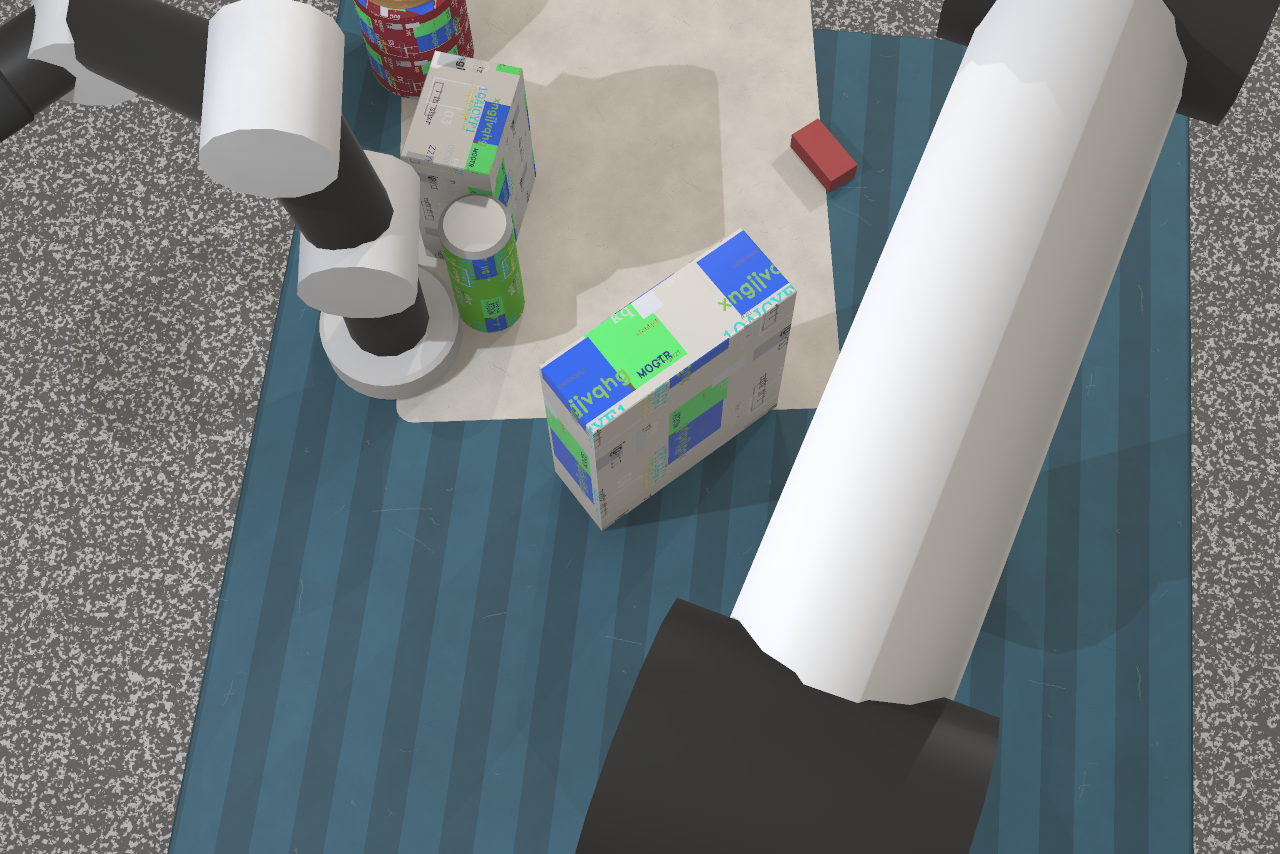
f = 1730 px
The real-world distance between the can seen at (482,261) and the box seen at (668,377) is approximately 0.2 m.
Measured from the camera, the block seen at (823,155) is 1.4 m away.
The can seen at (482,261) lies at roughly 1.2 m from the camera.
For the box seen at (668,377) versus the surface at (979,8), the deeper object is the box seen at (668,377).
